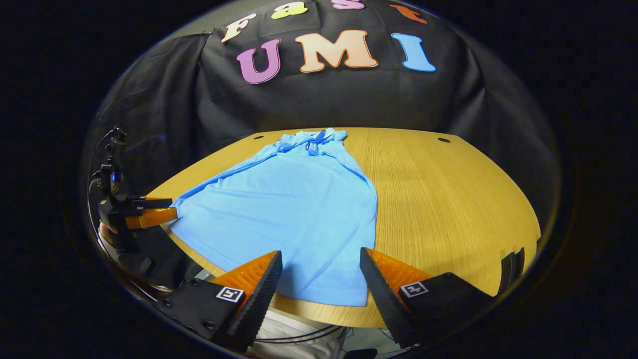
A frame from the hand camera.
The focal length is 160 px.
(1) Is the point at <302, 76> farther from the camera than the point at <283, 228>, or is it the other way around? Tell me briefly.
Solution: That would be the point at <302, 76>.
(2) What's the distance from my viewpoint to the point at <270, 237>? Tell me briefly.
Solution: Close to 18.7 cm.
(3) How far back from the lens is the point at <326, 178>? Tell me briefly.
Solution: About 30.1 cm from the camera.
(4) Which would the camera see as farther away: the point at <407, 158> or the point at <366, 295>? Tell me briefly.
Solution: Farther: the point at <407, 158>
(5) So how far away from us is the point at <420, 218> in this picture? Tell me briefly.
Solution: Close to 18.4 cm.
